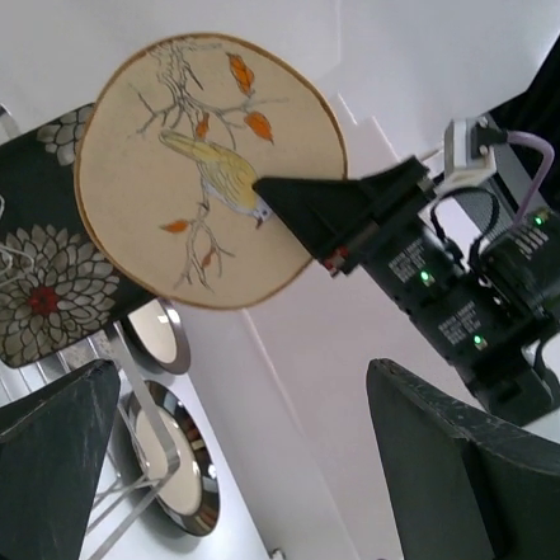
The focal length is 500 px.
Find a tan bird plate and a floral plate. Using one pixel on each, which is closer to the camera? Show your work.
Tan bird plate: at (203, 114), depth ≈ 37.1 cm
Floral plate: at (41, 286), depth ≈ 45.0 cm
Comparison: 37.1 < 45.0
Closer: tan bird plate
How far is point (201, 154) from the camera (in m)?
0.374
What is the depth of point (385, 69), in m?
1.076
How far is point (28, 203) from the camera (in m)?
0.451
